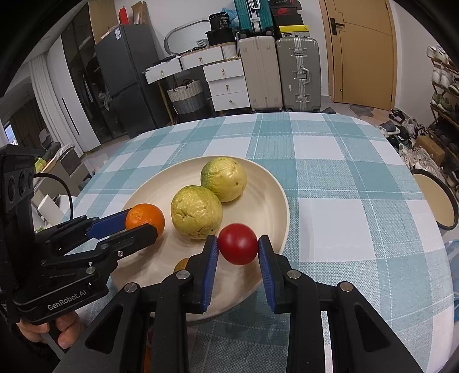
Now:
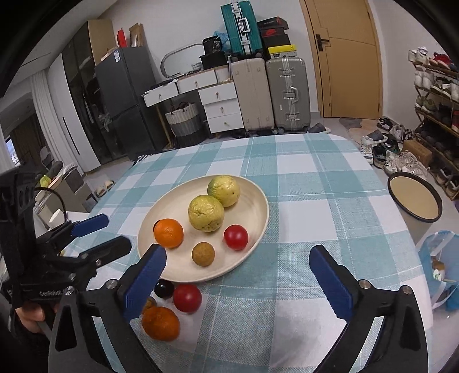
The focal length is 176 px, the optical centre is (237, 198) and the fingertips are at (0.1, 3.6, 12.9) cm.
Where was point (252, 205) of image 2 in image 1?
[262, 201]
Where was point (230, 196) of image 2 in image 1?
[232, 187]
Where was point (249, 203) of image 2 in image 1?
[258, 197]
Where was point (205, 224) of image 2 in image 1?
[193, 231]
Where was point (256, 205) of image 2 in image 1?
[268, 200]
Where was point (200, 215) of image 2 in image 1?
[186, 217]
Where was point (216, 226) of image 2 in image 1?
[210, 233]
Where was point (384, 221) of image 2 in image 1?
[423, 235]
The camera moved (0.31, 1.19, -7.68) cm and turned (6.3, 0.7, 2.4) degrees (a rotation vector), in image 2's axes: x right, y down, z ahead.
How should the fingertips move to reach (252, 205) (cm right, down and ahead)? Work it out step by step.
Same point in image 1: (262, 201)
Lens distortion: small
Without the rotation = (262, 201) rotated by (-6.3, -0.7, -2.4) degrees = (261, 219)
Disparity in y = 219 − 205 = 14 px
Pixels from centre = 219 − 198 = 21 px
Depth = (focal length × move down − pixels from centre × move ahead) ÷ disparity = (176 × 1.19 − 21 × (-7.68)) ÷ 14 = (209.44 − (-161.28)) ÷ 14 = 370.72 ÷ 14 = 26.5 cm
Right of the camera ≈ 2.1 cm
Down from the camera ≈ 1.1 cm
Offset = (right, down, depth) − fingertips = (2.1, 1.1, 26.5) − (0.1, 3.6, 12.9) = (2.0, -2.5, 13.6) cm
Is that point where the fingertips would close? no
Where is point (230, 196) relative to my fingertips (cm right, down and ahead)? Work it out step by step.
Same point in image 1: (232, 187)
Lens distortion: small
Without the rotation = (232, 187) rotated by (-6.3, -0.7, -2.4) degrees = (230, 207)
Disparity in y = 207 − 196 = 11 px
Pixels from centre = 207 − 198 = 9 px
Depth = (focal length × move down − pixels from centre × move ahead) ÷ disparity = (176 × 1.19 − 9 × (-7.68)) ÷ 11 = (209.44 − (-69.12)) ÷ 11 = 278.56 ÷ 11 = 25.3 cm
Right of the camera = (x − centre x) × depth ÷ focal length = (230 − 237) × 25.3 ÷ 176 = -1.0 cm
Down from the camera = (y − centre y) × depth ÷ focal length = (196 − 198) × 25.3 ÷ 176 = -0.3 cm
Offset = (right, down, depth) − fingertips = (-1.0, -0.3, 25.3) − (0.1, 3.6, 12.9) = (-1.1, -3.9, 12.4) cm
Is that point where the fingertips would close? no
